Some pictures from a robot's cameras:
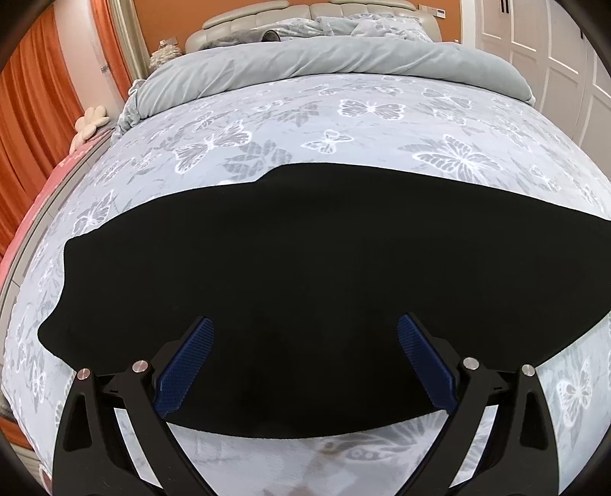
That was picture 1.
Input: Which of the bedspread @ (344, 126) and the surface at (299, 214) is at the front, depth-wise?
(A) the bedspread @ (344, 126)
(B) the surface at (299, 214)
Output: B
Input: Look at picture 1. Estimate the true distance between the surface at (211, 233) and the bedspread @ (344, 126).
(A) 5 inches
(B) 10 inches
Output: B
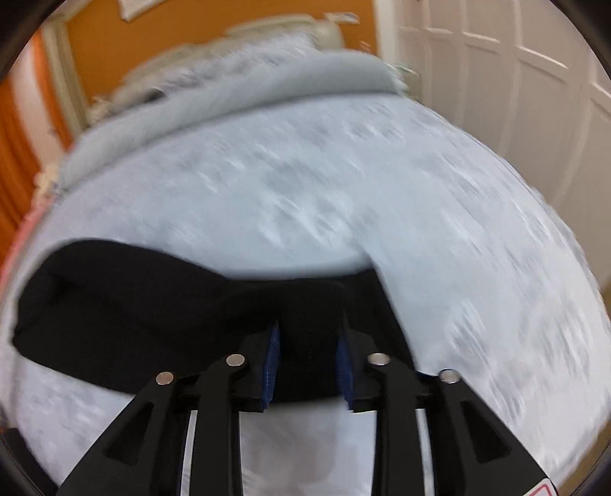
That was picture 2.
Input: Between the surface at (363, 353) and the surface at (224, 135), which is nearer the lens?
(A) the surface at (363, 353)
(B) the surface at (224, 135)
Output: A
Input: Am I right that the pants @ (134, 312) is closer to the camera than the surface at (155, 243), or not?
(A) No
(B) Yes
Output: B
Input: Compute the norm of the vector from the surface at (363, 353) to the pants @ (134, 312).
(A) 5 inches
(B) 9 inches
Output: B
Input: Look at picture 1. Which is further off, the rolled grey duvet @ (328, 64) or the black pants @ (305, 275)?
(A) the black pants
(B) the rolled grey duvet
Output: B
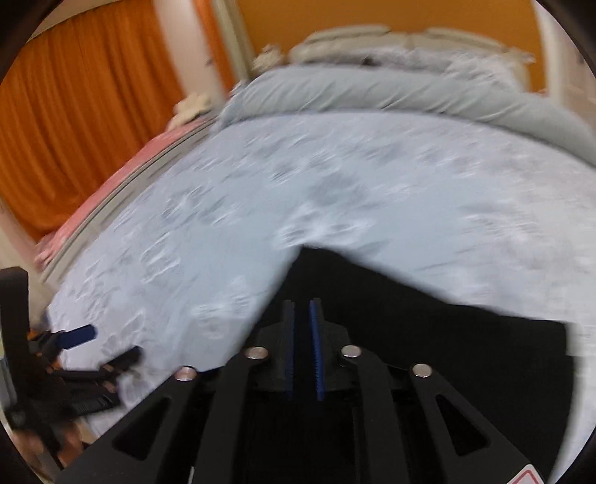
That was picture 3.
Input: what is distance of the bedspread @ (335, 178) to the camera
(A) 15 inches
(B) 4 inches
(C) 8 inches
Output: A
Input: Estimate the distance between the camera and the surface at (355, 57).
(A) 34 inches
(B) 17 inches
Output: A
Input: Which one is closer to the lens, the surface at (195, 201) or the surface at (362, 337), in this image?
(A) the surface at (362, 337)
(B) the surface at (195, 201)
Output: A
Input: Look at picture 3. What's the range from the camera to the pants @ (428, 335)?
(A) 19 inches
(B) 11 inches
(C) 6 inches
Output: C
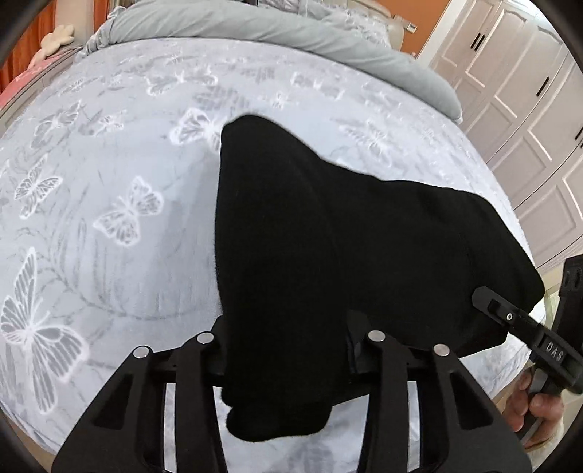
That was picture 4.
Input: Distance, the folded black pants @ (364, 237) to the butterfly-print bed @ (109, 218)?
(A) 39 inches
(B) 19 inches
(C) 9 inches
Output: C
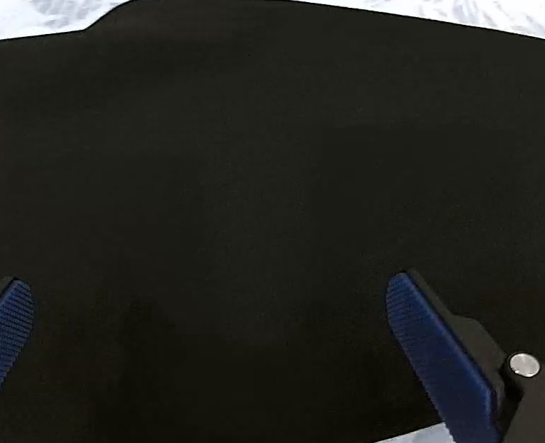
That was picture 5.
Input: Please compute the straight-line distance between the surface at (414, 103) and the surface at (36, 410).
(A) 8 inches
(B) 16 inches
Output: A
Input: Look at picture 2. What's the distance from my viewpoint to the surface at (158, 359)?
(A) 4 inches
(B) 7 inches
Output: B
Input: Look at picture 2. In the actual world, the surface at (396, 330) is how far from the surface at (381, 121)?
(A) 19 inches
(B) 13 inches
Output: A
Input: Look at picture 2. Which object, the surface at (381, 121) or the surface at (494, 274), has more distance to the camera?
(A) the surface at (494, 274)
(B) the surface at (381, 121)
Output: B
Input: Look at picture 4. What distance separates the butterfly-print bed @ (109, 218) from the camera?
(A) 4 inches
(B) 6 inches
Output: B
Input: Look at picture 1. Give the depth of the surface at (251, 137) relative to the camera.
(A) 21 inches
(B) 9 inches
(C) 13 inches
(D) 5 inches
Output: C
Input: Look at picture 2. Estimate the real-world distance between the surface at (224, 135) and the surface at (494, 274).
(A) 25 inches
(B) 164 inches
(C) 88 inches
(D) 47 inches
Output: A
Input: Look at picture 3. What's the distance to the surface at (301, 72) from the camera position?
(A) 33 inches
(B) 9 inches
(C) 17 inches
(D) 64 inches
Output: A
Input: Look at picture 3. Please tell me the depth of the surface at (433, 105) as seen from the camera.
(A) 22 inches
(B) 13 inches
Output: A
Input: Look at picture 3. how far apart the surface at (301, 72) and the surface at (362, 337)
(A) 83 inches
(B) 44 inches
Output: B
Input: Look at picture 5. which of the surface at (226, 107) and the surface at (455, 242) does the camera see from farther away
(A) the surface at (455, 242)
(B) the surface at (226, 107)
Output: B
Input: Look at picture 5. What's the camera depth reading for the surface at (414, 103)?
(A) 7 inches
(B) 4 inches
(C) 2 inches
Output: A
